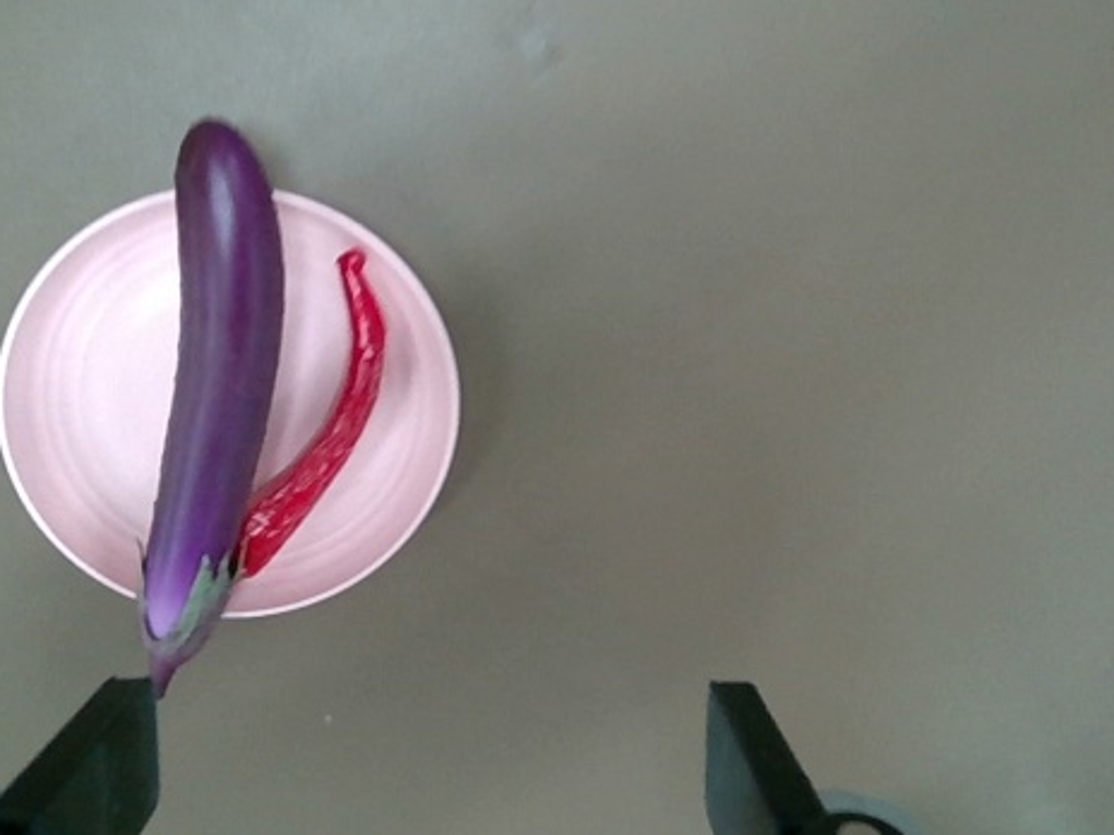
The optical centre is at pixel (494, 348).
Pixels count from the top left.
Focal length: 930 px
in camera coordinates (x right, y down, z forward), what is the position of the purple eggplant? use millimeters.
[-105, -49, 369]

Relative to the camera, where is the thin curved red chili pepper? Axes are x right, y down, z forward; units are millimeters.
[-93, 66, 426]

